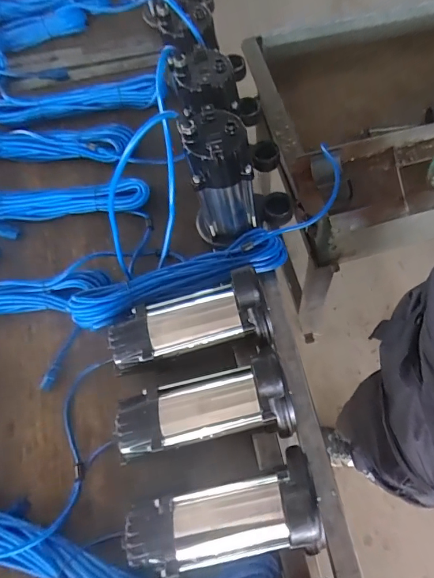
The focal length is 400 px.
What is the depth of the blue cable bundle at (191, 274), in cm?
64.8
